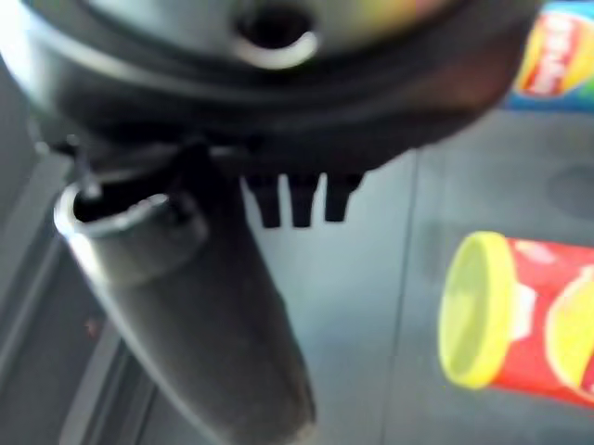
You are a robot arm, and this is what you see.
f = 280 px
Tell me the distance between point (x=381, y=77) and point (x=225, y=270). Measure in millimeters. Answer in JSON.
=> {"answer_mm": 57}
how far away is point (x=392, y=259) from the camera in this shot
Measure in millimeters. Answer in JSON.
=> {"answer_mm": 301}
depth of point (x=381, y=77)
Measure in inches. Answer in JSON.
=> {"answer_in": 1.9}
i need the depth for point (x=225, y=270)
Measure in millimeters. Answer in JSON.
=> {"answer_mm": 75}
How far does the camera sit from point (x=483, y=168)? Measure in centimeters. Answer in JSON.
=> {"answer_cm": 30.5}
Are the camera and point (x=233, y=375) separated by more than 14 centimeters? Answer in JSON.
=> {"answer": false}
